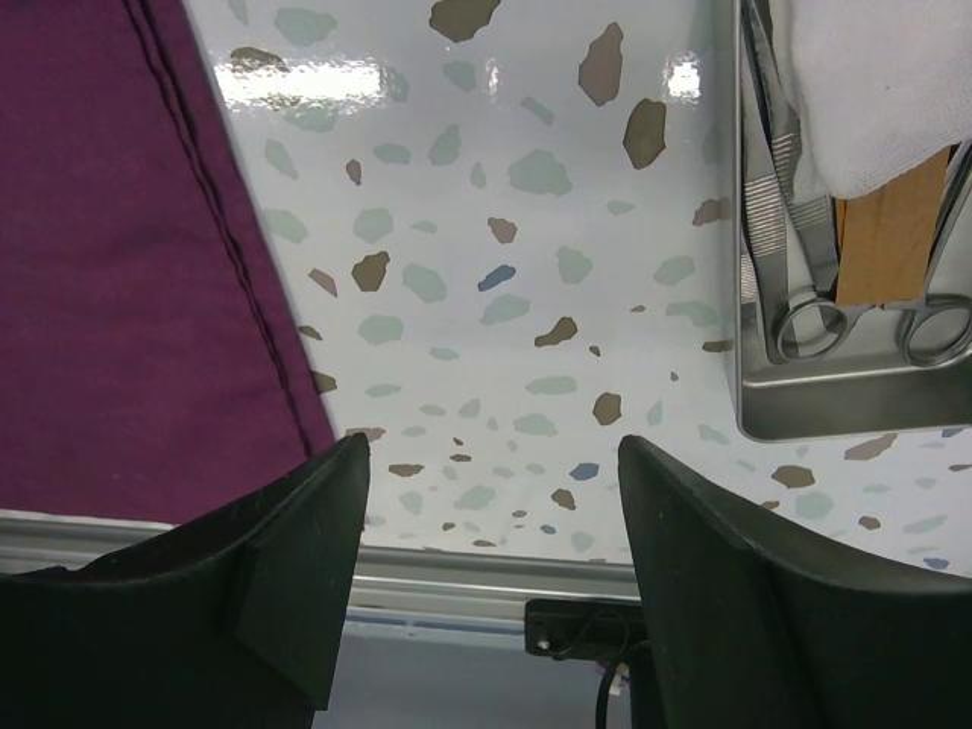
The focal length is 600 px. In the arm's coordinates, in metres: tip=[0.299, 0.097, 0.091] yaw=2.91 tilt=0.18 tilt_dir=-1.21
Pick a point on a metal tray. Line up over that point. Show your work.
Metal tray: at (851, 407)
Where the gripper would land: (518, 267)
Offset right in the image ≈ 0.128 m
Offset up in the image ≈ -0.045 m
Image right, in the arm's axes = (cos(yaw), sin(yaw)) = (cos(2.91), sin(2.91)) = (-0.973, 0.230)
Image up, in the arm's axes = (-sin(yaw), cos(yaw)) = (-0.230, -0.973)
Move = offset right · image right + offset up · image up = 0.128 · (-0.973, 0.230) + (-0.045) · (-0.230, -0.973) = (-0.114, 0.073) m
Target = tip + move = (0.299, 0.097) + (-0.114, 0.073) = (0.185, 0.170) m
Length of the move = √((-0.114)² + 0.073²) = 0.135 m
Already lined up (within 0.02 m)? 0.135 ≥ 0.02, so no
